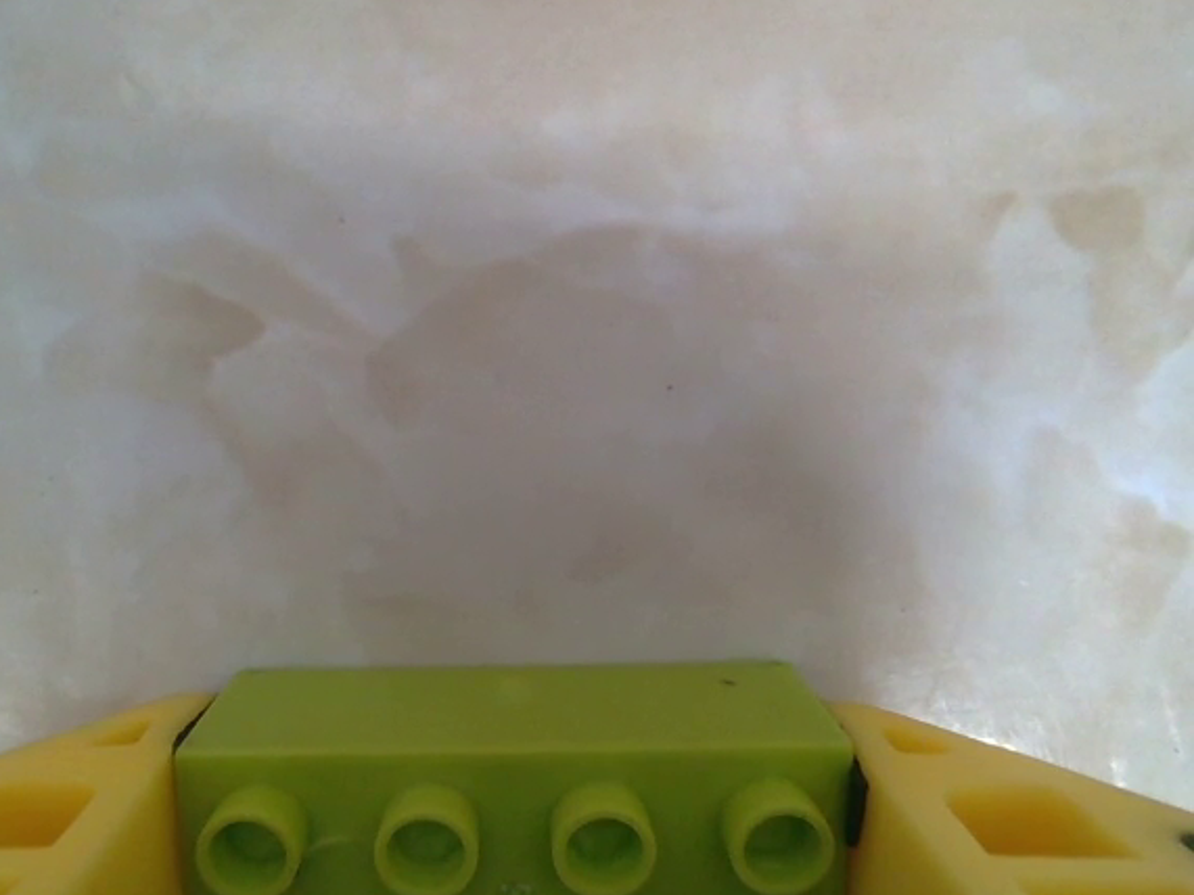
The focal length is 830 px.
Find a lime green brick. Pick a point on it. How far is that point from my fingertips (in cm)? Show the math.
Where the fingertips would meet: pixel (518, 744), depth ≈ 9.4 cm
Lime green brick: pixel (657, 801), depth ≈ 7.4 cm
Forward = object depth - fingertip depth = 7.4 - 9.4 = -2.0 cm
Right of the fingertips ≈ 1.2 cm
Down from the fingertips ≈ -0.2 cm
Straight-line distance = √(forward² + right² + down²) = √((-2.0)² + 1.2² + (-0.2)²) = 2.3 cm
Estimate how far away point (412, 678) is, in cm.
9.1
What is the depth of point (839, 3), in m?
0.083
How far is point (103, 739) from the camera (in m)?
0.080
